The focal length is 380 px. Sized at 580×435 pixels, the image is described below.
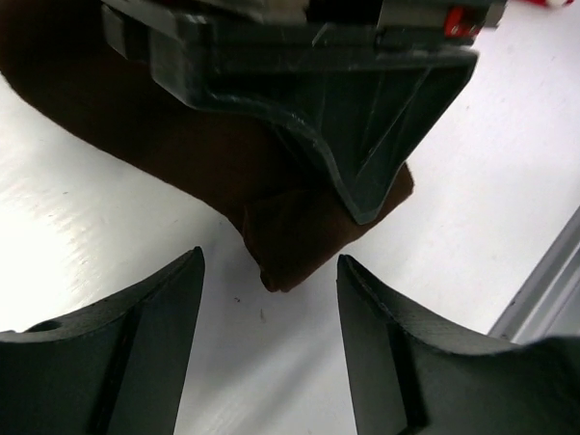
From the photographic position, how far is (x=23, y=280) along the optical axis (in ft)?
0.481

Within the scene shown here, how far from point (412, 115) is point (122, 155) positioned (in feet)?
0.397

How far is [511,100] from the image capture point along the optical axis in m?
0.253

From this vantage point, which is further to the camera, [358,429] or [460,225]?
[460,225]

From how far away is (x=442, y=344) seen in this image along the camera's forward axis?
6.5 cm

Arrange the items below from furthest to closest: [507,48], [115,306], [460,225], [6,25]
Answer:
[507,48] > [460,225] > [6,25] > [115,306]

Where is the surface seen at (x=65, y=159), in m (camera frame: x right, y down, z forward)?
(-0.094, -0.024, 0.156)

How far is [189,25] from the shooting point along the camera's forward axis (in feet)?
0.216

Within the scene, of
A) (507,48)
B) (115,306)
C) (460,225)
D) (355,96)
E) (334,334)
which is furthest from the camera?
(507,48)

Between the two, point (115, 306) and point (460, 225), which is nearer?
point (115, 306)

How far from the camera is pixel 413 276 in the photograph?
0.213m

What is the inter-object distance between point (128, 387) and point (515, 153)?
0.263m

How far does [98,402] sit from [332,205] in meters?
0.117

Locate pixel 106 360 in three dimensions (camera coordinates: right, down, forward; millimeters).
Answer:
(-35, 27, 71)

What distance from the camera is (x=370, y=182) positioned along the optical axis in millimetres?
149

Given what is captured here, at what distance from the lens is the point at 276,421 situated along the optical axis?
0.585 ft

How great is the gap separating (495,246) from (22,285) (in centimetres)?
25.2

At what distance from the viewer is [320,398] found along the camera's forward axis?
0.187 metres

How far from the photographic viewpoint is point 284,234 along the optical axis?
0.160 m

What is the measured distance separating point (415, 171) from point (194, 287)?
0.147 meters

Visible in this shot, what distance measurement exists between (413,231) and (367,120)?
0.359 feet

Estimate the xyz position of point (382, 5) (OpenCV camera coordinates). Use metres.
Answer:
(0.022, -0.050, 0.089)

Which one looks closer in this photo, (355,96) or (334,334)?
(355,96)
